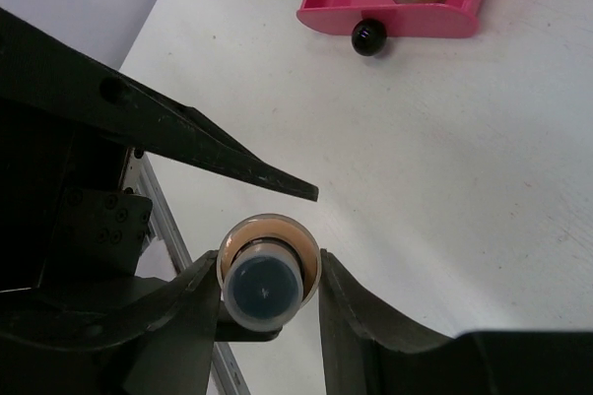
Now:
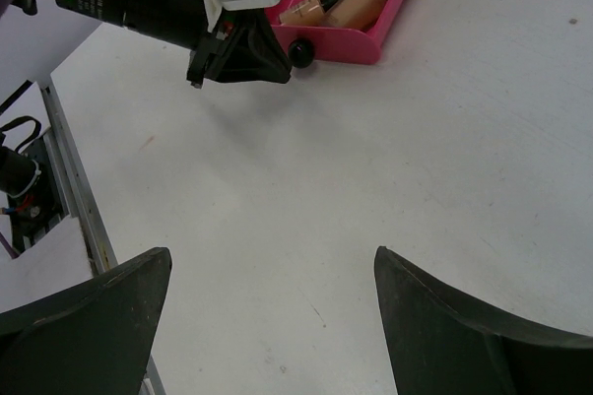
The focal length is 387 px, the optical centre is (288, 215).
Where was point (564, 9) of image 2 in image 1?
out of view
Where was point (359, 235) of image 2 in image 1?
[466, 283]
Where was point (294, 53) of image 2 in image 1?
[359, 40]
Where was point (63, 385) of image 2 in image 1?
on the gripper
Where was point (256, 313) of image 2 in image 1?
hidden
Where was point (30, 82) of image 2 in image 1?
hidden
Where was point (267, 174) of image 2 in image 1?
[346, 197]
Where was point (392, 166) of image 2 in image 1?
[505, 189]
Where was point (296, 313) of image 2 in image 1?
hidden
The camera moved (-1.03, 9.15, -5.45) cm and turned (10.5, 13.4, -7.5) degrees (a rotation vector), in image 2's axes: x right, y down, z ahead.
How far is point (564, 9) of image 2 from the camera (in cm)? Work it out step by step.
Match in image 1: out of view, so can't triangulate
Depth by eye ≈ 33.1 cm
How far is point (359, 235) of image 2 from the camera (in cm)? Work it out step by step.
Match in image 1: (466, 283)
Lens distortion: small
Corrected for the turn = (466, 283) rotated by (-10.5, -13.4, 7.5) degrees = (357, 368)
Disparity in y = 368 − 235 = 133 px
Pixels from centre = 368 − 215 = 153 px
Depth = (focal length × move down − pixels from centre × move ahead) ÷ disparity = (387 × 9.15 − 153 × (-5.45)) ÷ 133 = (3541.05 − (-833.85)) ÷ 133 = 4374.9 ÷ 133 = 32.9 cm
